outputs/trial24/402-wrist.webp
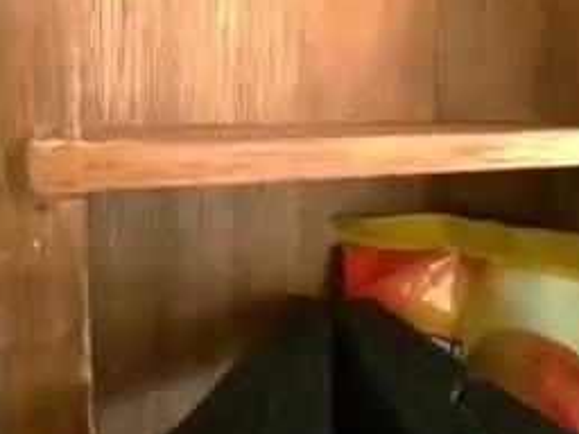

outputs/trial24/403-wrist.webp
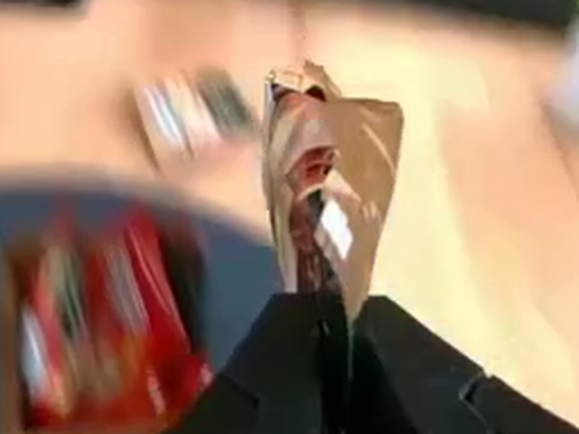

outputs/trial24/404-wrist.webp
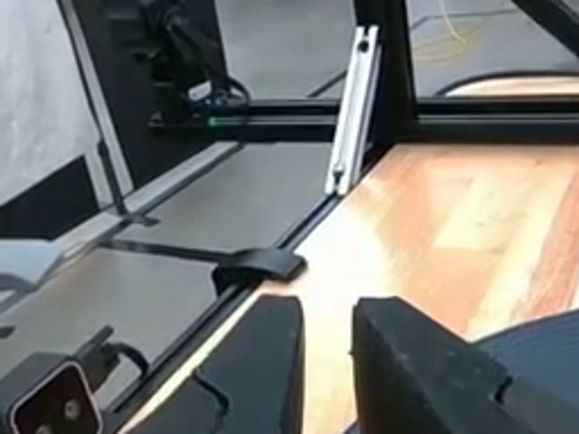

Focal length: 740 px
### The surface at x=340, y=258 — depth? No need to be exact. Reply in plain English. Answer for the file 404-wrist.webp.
Looks like 490 millimetres.

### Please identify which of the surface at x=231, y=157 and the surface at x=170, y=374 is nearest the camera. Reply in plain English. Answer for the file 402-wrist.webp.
The surface at x=231, y=157 is closest.

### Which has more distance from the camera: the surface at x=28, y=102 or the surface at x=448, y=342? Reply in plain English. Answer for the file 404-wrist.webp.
the surface at x=28, y=102

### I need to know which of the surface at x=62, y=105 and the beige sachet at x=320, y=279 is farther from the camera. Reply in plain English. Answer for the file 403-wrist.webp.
That would be the surface at x=62, y=105.

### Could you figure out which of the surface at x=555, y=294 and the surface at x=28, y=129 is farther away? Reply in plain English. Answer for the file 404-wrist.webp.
The surface at x=28, y=129, it's more distant.

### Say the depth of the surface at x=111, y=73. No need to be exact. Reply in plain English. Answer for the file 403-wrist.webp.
Depth: 439 millimetres.

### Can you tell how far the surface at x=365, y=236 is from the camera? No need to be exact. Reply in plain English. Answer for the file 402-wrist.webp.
Roughly 105 millimetres.

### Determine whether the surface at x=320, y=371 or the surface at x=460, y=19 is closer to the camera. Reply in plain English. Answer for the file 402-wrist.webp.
Looks like the surface at x=320, y=371.

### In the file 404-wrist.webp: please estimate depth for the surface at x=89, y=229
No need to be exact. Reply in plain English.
Looks like 2733 millimetres.

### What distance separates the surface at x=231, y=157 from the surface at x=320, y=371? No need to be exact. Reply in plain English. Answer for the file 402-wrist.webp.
24 millimetres

